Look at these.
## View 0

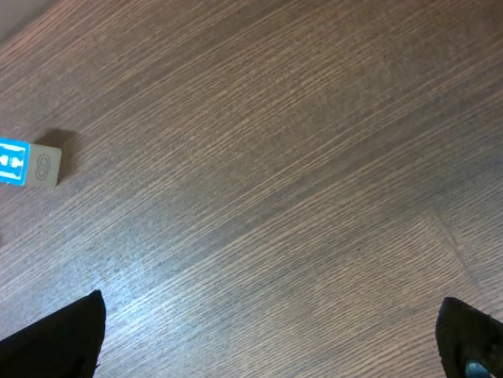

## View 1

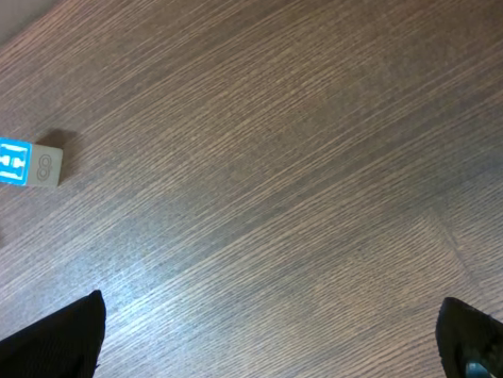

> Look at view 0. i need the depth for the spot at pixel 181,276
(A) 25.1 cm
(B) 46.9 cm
A
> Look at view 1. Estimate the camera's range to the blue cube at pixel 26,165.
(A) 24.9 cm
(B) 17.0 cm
A
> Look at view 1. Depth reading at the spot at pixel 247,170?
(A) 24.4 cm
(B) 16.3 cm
A
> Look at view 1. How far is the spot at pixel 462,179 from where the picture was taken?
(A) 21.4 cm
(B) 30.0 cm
A
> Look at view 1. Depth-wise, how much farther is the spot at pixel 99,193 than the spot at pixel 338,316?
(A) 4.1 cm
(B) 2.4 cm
A
